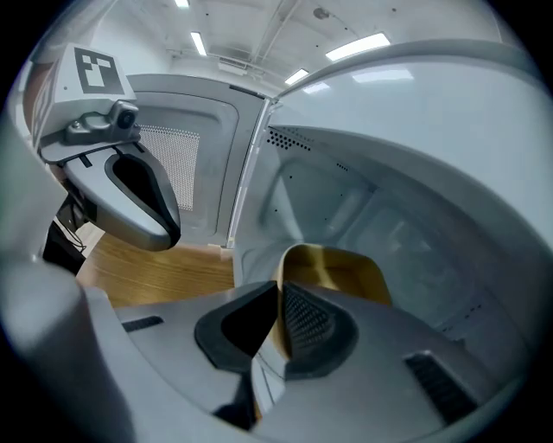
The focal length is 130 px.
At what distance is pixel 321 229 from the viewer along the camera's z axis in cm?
29.1

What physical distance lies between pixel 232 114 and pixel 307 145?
3.73 inches

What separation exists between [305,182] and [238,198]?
105mm

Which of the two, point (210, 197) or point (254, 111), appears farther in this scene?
point (210, 197)

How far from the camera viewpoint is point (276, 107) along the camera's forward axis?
0.109 metres

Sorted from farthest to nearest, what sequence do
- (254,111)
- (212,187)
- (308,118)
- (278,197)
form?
1. (278,197)
2. (212,187)
3. (254,111)
4. (308,118)

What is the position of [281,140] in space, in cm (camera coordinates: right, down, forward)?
(0.1, -9.2, 14.1)

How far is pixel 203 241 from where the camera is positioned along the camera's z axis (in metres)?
0.209

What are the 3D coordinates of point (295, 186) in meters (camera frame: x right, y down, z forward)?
(0.024, -0.049, 0.198)

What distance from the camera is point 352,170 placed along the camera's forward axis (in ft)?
0.648

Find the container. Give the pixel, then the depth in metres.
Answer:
[346, 272], 0.164 metres

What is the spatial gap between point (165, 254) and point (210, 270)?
85 mm

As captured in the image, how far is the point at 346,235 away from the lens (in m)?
0.309

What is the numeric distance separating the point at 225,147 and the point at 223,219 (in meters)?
0.104

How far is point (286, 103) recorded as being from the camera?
0.090 m

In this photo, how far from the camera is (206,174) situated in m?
0.148

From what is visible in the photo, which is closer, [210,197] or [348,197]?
[210,197]

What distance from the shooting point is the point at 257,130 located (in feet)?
0.428
